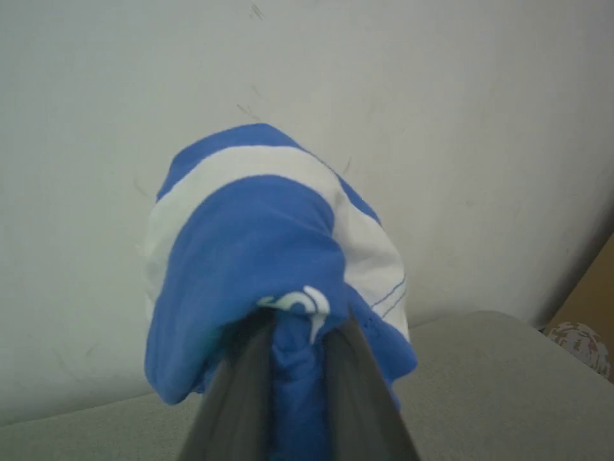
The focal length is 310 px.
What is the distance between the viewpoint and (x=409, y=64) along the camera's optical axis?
40.0 centimetres

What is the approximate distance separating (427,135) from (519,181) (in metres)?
0.272

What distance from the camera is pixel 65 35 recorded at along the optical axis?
269mm

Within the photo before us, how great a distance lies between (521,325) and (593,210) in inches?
16.73

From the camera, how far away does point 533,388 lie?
1.527ft

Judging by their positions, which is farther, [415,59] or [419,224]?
[419,224]

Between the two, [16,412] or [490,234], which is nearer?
[16,412]

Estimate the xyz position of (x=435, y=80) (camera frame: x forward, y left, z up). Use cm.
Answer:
(42.6, -17.7, 20.5)

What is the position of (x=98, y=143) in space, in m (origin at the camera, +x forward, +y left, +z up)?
(0.318, 0.213, 0.089)

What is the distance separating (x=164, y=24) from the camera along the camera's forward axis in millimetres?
291

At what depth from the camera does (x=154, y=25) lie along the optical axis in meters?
0.289

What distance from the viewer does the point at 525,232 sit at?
703mm

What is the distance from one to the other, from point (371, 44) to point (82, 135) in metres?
0.333

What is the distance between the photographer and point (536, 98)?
514 millimetres

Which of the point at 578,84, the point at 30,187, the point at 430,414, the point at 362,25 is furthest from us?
the point at 578,84

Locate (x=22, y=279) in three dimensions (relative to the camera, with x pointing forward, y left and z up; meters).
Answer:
(0.357, 0.327, -0.056)

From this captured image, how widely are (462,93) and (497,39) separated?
3.44 inches

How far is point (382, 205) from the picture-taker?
1.634ft

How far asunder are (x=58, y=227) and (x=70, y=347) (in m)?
0.185

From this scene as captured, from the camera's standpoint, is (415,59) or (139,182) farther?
(415,59)

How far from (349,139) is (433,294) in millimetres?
423

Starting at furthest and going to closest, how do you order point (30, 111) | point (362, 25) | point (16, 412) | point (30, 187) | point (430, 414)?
1. point (16, 412)
2. point (430, 414)
3. point (362, 25)
4. point (30, 187)
5. point (30, 111)

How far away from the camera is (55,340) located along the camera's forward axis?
410mm
